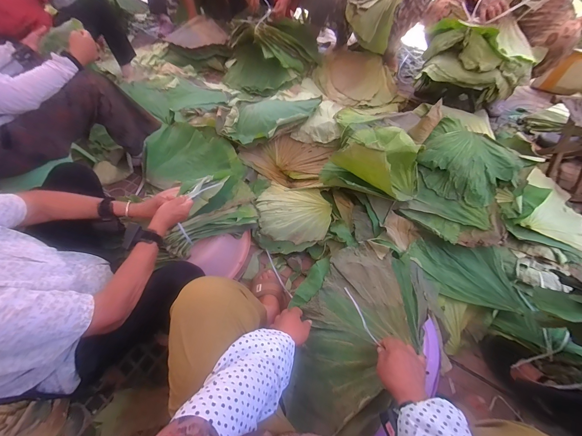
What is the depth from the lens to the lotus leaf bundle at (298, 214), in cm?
104.8
